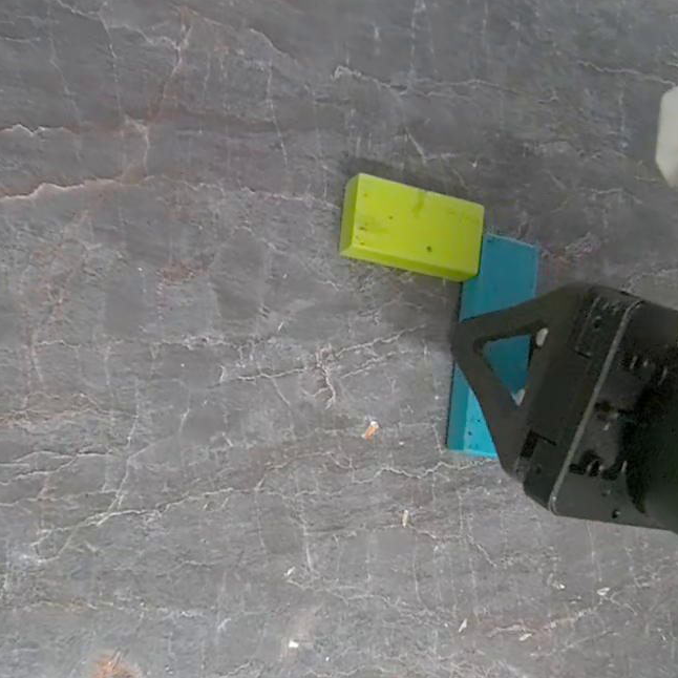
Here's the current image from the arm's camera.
the small yellow block near (407,228)_width = 1.3 in
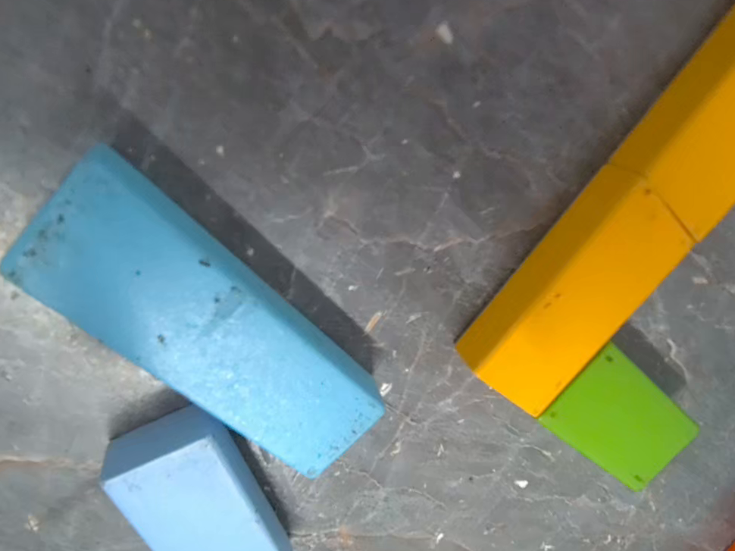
the light blue block near (112,256)_width = 1.2 in
